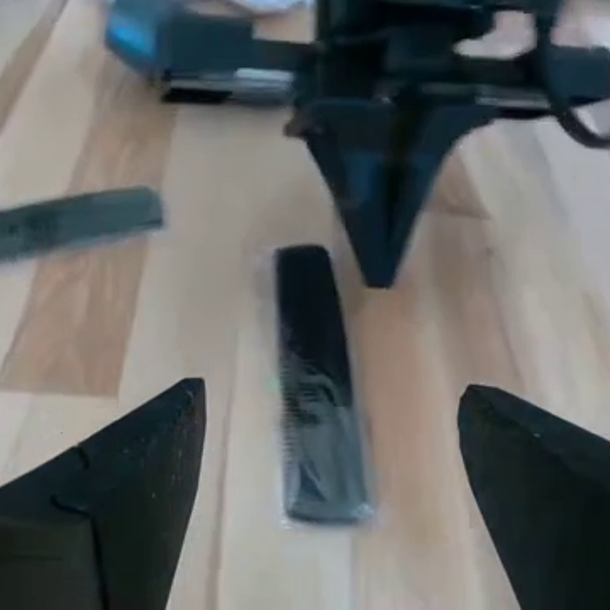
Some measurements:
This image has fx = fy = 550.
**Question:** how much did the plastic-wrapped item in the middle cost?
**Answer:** Can't tell its price from the photo.

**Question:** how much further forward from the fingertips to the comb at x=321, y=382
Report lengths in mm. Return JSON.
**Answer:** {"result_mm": 100}

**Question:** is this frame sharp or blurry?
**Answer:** Blurry and soft overall

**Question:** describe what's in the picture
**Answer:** A wrist-camera view of dark gripper fingers over a light wood surface, with a dark comb-like item in clear plastic between them, a grey-green strip-shaped item to the left, and other black robotic hardware at the top.

